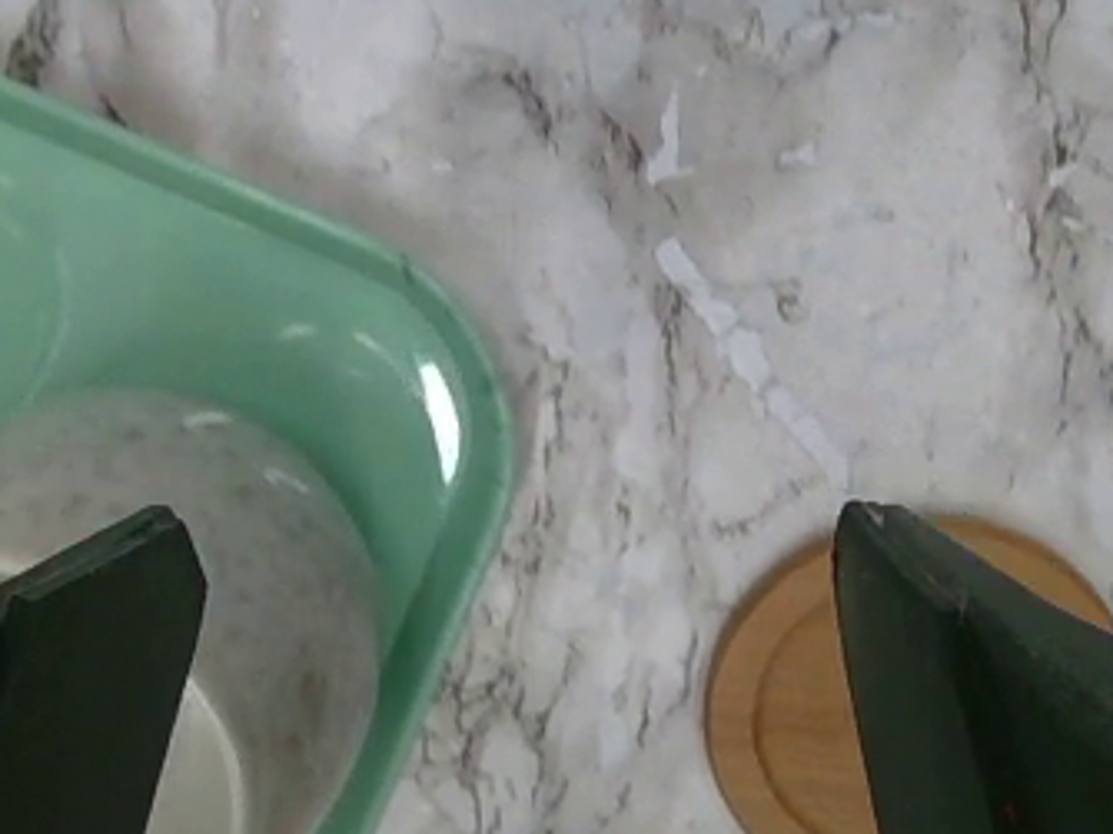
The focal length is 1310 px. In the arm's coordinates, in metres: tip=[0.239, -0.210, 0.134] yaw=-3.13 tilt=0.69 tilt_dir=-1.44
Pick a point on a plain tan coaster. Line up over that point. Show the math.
Plain tan coaster: pixel (782, 735)
Spot straight below the gripper: (590, 354)
Gap right in the picture ≈ 0.041 m
Gap up in the picture ≈ -0.081 m
Picture right, in the arm's axes = (cos(yaw), sin(yaw)) = (cos(-3.13), sin(-3.13)) = (-1.000, -0.012)
Picture up, in the arm's axes = (-sin(yaw), cos(yaw)) = (0.012, -1.000)
Move = gap right × picture right + gap up × picture up = 0.041 × (-1.000, -0.012) + (-0.081) × (0.012, -1.000) = (-0.042, 0.081) m
New position = tip + move = (0.239, -0.210) + (-0.042, 0.081) = (0.197, -0.129) m
Distance to move = √((-0.042)² + 0.081²) = 0.091 m
Lined up before the move (within 0.02 m)? 0.091 ≥ 0.02, so no
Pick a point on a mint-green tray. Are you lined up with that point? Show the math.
Mint-green tray: pixel (8, 247)
Spot straight below the gripper: (590, 354)
Gap right in the picture ≈ -0.118 m
Gap up in the picture ≈ 0.022 m
Picture right, in the arm's axes = (cos(yaw), sin(yaw)) = (cos(-3.13), sin(-3.13)) = (-1.000, -0.012)
Picture up, in the arm's axes = (-sin(yaw), cos(yaw)) = (0.012, -1.000)
Move = gap right × picture right + gap up × picture up = -0.118 × (-1.000, -0.012) + 0.022 × (0.012, -1.000) = (0.118, -0.021) m
New position = tip + move = (0.239, -0.210) + (0.118, -0.021) = (0.357, -0.231) m
Distance to move = √(0.118² + (-0.021)²) = 0.120 m
Lined up (within 0.02 m)? 0.120 ≥ 0.02, so no
